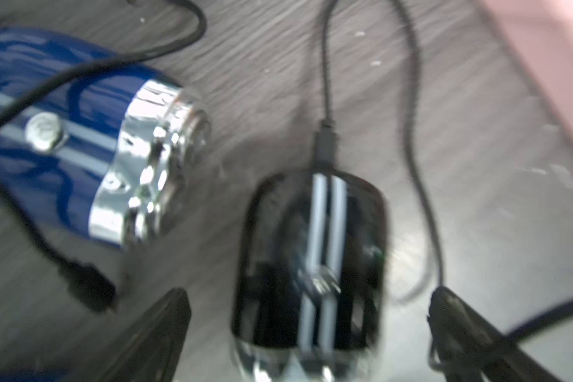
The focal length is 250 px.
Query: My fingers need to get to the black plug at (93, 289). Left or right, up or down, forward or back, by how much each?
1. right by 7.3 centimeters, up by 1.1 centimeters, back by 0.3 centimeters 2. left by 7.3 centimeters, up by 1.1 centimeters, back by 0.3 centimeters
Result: 2
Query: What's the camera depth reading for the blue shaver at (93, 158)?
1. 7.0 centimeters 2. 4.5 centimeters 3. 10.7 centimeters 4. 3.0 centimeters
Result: 1
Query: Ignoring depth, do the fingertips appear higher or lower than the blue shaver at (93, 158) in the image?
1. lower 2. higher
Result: 1
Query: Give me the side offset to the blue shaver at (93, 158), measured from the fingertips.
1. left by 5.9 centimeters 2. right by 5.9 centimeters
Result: 1
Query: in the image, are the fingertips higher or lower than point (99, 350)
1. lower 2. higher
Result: 2
